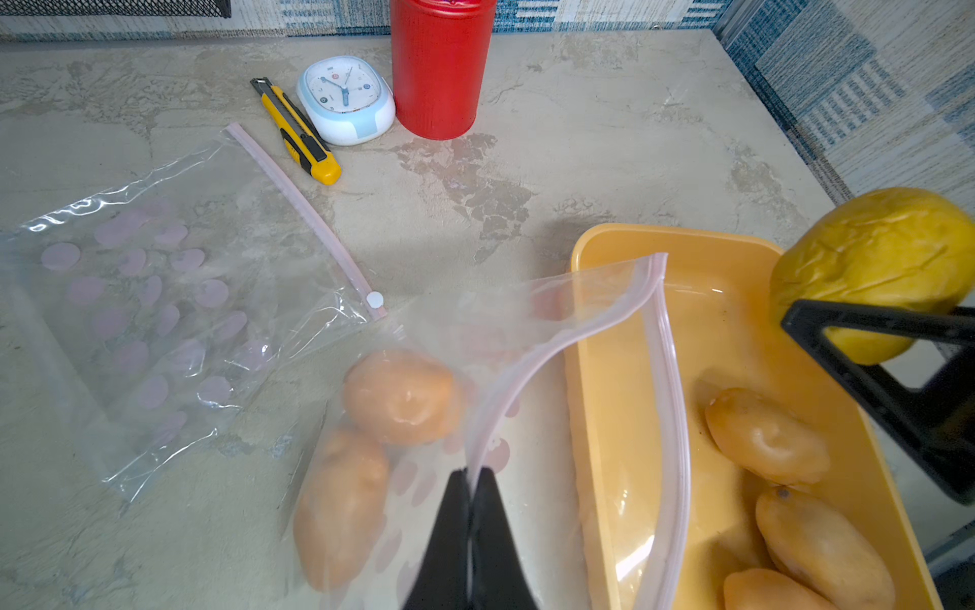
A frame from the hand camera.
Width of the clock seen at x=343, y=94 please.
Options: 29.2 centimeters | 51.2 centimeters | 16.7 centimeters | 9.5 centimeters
9.5 centimeters

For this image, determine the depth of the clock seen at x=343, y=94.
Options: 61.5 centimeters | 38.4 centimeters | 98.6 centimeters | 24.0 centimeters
38.4 centimeters

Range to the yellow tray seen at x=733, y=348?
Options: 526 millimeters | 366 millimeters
366 millimeters

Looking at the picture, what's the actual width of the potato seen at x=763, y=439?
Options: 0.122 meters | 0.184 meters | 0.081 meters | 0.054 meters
0.054 meters

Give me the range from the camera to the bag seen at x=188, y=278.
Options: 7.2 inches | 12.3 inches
12.3 inches

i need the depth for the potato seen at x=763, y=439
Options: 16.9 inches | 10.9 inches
10.9 inches

